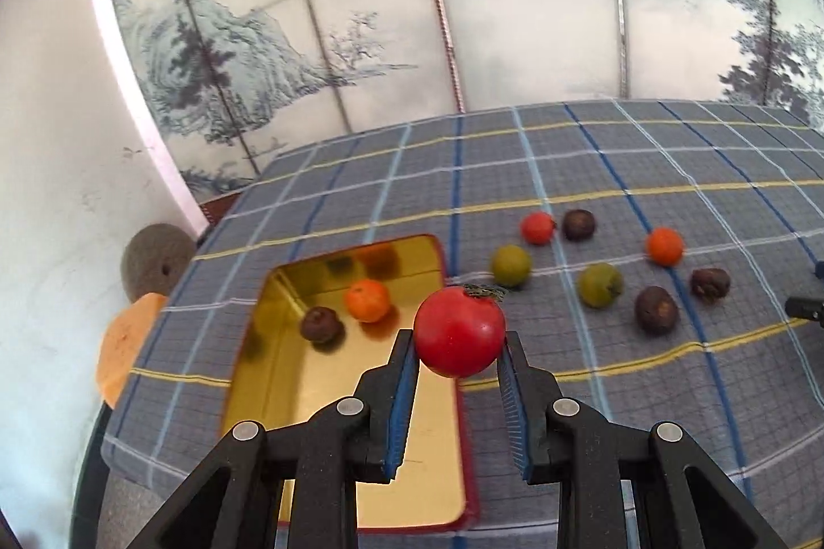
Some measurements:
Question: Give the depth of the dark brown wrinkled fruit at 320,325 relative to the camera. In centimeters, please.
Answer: About 29.0cm.

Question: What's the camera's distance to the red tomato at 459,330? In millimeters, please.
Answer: About 106mm.

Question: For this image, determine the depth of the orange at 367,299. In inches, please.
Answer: About 11.5in.

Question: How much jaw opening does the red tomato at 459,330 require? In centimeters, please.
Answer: About 3.0cm.

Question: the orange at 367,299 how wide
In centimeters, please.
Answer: About 3.9cm.

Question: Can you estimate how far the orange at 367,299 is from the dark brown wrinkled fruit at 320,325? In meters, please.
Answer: About 0.052m.

